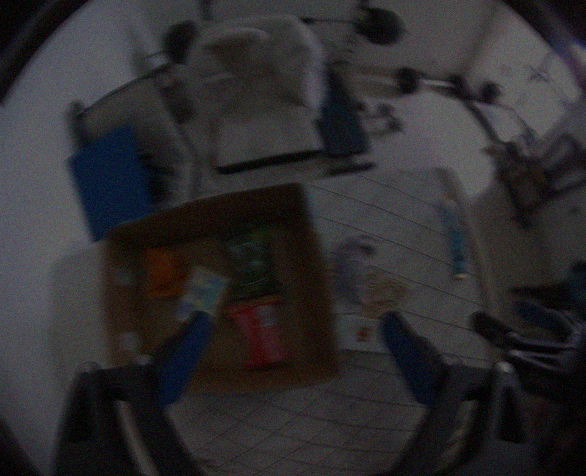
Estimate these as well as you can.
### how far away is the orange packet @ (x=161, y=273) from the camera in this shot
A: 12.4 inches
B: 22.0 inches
A

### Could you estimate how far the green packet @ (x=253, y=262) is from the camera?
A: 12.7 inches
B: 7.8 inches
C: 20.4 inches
A

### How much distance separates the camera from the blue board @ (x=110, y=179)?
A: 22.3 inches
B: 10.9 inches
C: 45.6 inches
A

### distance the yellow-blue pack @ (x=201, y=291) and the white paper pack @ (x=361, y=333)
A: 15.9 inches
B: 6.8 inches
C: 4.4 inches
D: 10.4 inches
D

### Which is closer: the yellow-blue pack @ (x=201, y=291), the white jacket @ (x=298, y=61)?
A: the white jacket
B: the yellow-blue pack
B

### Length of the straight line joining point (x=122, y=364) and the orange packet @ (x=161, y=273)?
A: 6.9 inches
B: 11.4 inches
A

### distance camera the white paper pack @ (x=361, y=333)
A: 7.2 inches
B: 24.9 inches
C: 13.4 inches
C

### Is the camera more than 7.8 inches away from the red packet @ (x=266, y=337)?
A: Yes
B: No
A

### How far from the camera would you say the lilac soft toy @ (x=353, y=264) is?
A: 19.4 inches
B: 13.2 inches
B

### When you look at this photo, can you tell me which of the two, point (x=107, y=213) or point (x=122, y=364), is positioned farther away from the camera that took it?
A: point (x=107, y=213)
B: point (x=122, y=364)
A

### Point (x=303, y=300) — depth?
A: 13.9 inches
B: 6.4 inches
A

